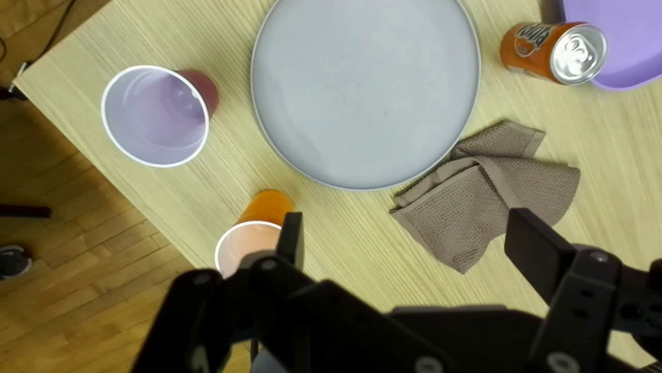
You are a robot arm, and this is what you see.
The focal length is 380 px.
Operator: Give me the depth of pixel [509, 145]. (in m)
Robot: 0.475
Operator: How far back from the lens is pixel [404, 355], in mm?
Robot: 72
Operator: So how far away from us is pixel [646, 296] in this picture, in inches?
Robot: 4.4
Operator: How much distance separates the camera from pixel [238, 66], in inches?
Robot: 17.1
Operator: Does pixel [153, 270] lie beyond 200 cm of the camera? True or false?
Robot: false
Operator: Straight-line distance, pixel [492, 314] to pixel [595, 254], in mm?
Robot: 47
